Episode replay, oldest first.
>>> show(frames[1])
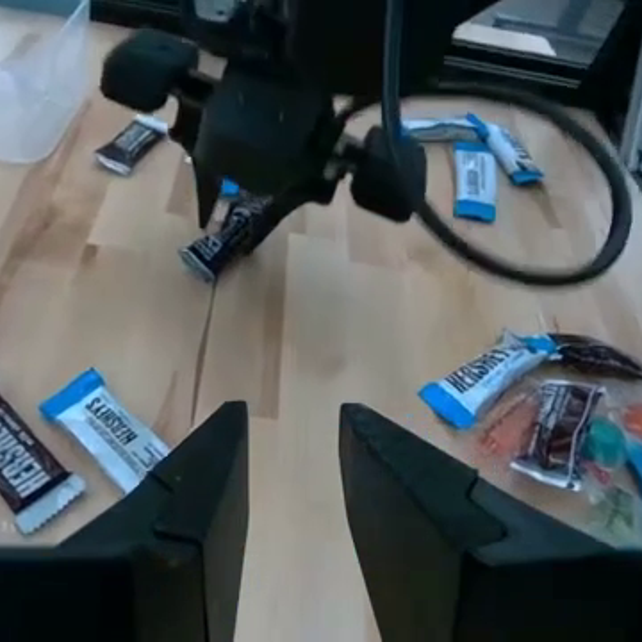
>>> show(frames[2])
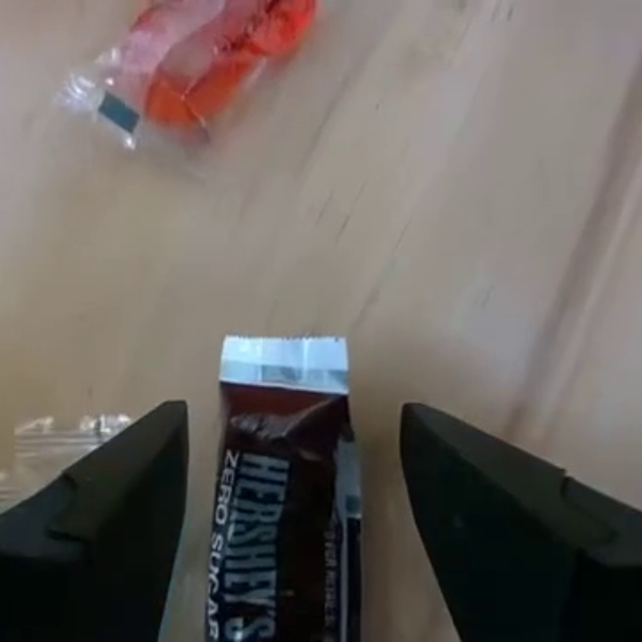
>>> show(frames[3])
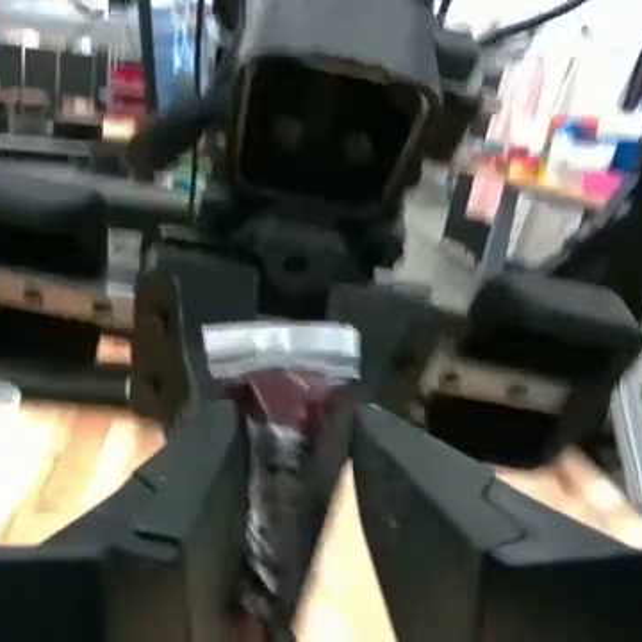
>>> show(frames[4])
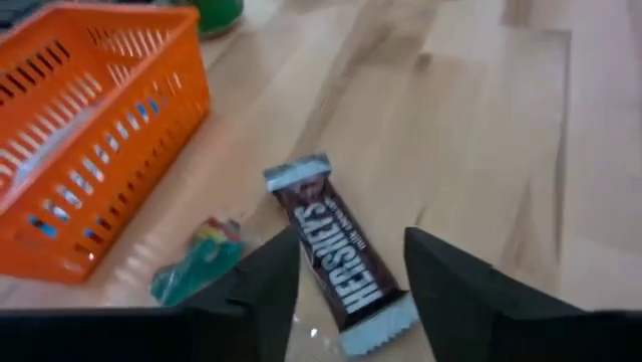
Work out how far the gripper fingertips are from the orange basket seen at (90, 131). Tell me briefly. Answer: Roughly 11.4 cm.
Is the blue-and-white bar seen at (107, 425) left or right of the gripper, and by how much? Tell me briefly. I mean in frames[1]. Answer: It's 7.6 cm left.
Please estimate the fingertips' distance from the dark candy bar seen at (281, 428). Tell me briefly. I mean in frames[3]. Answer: The fingertips are 0.3 cm from the dark candy bar seen at (281, 428).
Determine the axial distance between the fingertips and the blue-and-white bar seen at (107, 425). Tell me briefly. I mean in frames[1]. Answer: 14.8 cm along the approach axis.
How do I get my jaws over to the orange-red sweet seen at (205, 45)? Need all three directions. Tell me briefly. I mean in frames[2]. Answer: The move is 1.8 cm left, 6.9 cm up and 3.7 cm forward.
